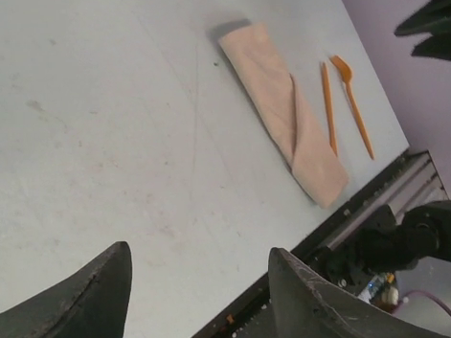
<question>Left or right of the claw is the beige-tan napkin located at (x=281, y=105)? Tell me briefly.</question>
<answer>Confirmed: right.</answer>
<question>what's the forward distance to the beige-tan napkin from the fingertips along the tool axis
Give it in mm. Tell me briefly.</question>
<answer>The beige-tan napkin: 365 mm.</answer>
